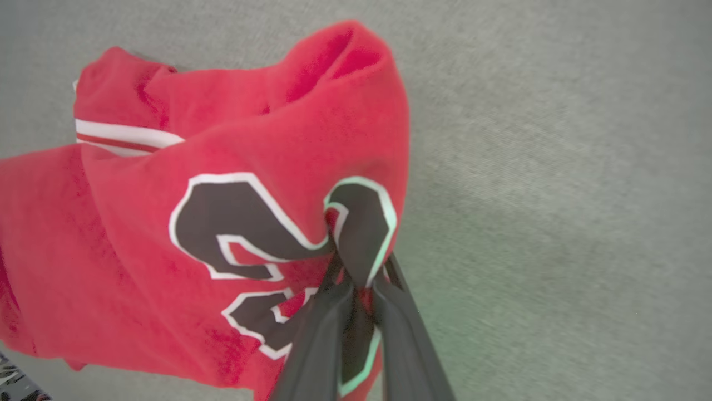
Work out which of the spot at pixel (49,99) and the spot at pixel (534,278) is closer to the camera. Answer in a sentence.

Between the spot at pixel (49,99) and the spot at pixel (534,278), the one more in the foreground is the spot at pixel (534,278).

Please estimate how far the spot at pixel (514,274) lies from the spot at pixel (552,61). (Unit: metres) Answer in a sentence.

The 3D distance between the spot at pixel (514,274) and the spot at pixel (552,61) comes to 0.12 meters.

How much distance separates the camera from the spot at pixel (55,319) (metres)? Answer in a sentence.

The distance between the lens and the spot at pixel (55,319) is 0.13 meters.

